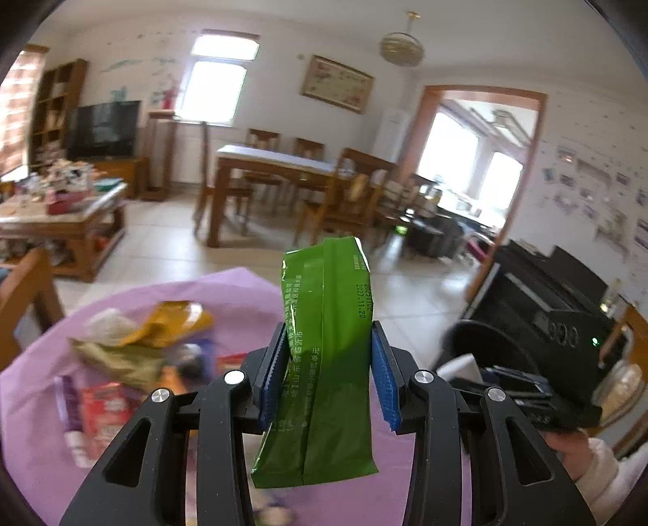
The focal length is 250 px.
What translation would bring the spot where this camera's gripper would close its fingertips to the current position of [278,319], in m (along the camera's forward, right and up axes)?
(0.248, -0.073, -0.041)

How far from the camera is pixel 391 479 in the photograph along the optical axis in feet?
0.64

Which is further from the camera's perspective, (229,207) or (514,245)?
(229,207)

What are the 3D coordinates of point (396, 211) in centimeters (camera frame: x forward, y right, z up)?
(291.6, 87.0, 71.5)

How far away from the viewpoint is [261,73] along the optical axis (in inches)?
96.83

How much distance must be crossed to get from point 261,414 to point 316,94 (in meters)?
3.68

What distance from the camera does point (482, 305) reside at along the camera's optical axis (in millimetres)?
1867

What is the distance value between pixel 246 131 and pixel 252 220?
1320mm

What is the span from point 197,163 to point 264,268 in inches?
82.32

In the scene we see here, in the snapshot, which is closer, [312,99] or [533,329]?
[533,329]

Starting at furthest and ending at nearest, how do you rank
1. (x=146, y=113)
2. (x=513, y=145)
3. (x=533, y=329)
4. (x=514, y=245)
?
(x=513, y=145) > (x=146, y=113) > (x=514, y=245) > (x=533, y=329)

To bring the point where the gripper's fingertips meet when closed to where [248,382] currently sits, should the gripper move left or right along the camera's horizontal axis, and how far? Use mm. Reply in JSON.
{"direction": "left", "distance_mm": 26}

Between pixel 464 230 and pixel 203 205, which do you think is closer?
pixel 203 205

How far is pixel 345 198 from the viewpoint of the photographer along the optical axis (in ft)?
6.16

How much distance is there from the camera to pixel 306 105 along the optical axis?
2874mm

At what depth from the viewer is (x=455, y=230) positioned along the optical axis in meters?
2.98

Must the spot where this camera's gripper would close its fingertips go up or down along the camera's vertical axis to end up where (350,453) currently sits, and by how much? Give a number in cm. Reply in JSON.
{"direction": "down", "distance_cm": 4.0}

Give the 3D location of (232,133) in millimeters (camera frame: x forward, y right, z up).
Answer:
(2784, -1220, 1802)

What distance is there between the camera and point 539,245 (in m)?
1.61

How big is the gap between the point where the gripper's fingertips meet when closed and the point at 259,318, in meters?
0.26

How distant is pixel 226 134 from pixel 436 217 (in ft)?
9.51

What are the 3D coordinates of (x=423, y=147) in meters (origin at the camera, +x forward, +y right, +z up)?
(3.284, 1.504, 1.878)

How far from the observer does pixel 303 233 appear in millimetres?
2660

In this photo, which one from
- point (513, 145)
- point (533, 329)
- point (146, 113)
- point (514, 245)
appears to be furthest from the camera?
point (513, 145)

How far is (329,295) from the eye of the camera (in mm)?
115

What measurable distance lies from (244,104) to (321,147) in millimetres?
1249

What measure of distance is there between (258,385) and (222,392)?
12 mm
